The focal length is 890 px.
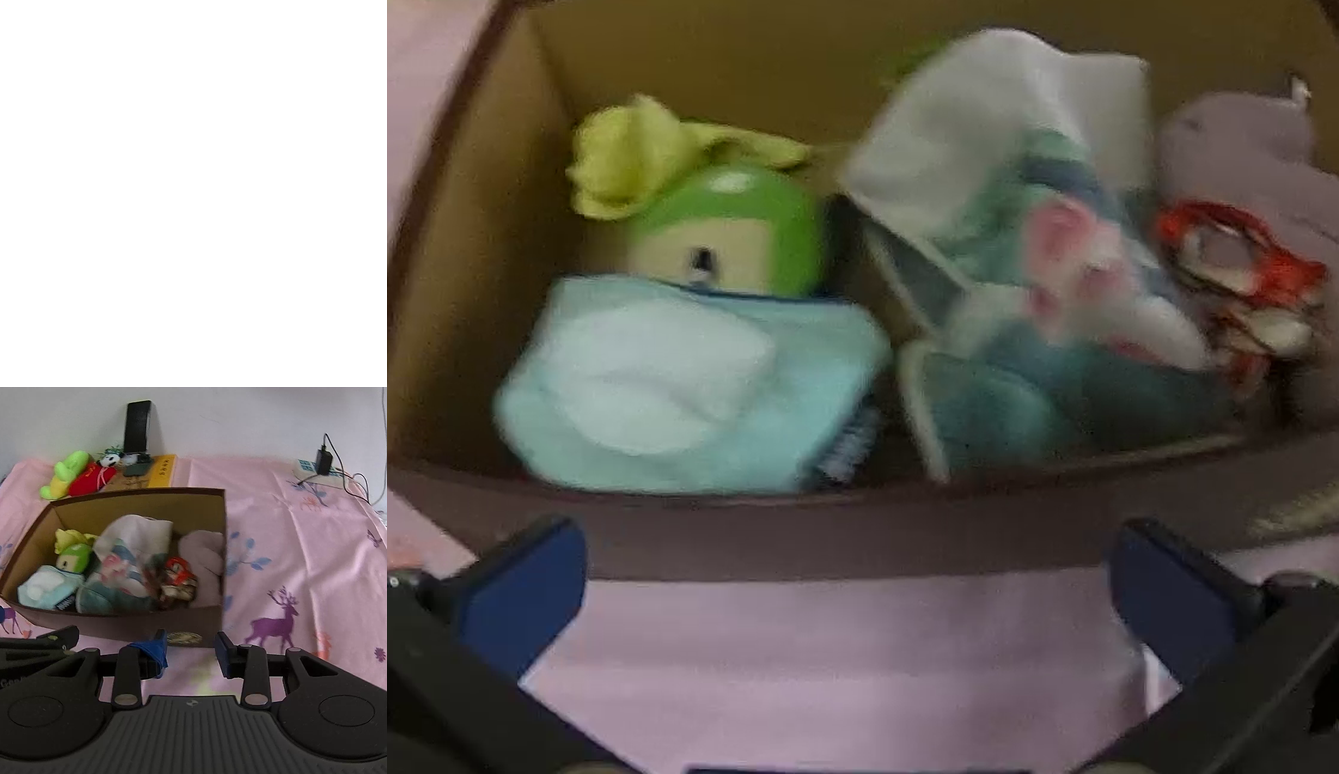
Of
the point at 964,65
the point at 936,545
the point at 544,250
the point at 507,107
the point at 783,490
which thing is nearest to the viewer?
the point at 783,490

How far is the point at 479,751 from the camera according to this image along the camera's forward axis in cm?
6.5

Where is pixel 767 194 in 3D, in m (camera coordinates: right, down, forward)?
(-0.031, -0.062, 0.282)

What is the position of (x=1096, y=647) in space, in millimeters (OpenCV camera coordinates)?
(74, 84, 271)

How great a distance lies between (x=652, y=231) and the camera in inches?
11.00

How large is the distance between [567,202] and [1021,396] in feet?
0.77

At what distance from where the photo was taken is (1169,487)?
0.20 m

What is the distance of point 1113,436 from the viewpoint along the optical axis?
22.8 centimetres

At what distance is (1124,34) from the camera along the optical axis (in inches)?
13.08

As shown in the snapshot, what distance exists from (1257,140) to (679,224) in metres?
0.21

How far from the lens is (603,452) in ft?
0.69

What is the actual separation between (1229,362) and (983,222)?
0.08 meters

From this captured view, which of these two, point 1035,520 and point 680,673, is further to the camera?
point 680,673

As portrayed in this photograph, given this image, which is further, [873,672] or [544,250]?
[544,250]

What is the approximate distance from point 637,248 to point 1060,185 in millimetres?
137

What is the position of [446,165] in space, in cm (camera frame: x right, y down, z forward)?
(-13.7, -7.1, 26.5)

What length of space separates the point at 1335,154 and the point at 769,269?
0.21 m

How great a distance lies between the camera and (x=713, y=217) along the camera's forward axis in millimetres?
275

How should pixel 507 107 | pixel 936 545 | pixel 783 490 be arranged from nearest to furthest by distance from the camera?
pixel 783 490 → pixel 936 545 → pixel 507 107

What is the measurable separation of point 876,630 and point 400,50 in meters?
0.44

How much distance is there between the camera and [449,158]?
26.7 centimetres

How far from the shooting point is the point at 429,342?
0.25 m

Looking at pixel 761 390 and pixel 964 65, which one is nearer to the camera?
pixel 761 390
